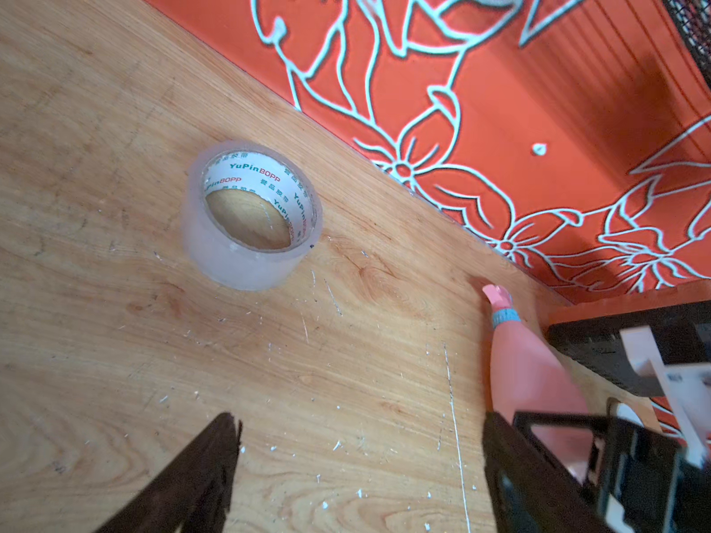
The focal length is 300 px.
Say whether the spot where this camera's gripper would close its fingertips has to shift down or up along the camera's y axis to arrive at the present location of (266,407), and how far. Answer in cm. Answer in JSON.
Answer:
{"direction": "down", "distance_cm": 3.8}

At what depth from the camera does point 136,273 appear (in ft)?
0.62

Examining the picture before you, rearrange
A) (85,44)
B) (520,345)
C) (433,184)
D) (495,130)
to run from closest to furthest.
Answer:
1. (85,44)
2. (520,345)
3. (495,130)
4. (433,184)

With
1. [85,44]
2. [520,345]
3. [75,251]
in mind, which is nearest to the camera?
[75,251]

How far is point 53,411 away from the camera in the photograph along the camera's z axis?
0.15 m

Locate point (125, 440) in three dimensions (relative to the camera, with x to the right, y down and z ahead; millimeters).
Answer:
(-117, 83, 157)

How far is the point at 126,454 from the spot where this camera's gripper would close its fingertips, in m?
0.14

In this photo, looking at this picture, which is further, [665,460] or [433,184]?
[433,184]

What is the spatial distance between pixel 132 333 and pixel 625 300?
1.659 ft

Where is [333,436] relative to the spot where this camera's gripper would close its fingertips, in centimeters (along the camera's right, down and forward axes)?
(-1.8, 6.4, 11.7)

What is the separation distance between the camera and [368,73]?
0.33 m

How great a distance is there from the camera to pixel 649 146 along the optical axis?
0.35 metres

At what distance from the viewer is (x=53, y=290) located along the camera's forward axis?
16.5cm

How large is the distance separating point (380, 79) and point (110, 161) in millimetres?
266

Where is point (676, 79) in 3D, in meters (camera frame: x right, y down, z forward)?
(0.331, -0.181, 0.293)

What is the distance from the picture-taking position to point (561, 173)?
1.280 ft

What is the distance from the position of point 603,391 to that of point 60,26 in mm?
757

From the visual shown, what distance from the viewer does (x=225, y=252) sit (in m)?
0.19

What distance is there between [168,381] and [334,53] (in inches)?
12.73

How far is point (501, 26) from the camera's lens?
0.923ft

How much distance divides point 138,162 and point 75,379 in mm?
140

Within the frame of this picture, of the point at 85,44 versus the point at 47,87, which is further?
the point at 85,44

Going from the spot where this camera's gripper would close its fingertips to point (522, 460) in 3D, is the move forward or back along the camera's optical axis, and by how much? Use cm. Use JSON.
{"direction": "back", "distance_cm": 2.3}

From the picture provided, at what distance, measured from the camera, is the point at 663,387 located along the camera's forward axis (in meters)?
0.22

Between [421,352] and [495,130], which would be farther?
[495,130]

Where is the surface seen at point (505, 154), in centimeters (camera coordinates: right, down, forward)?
(19.6, -13.7, 38.1)
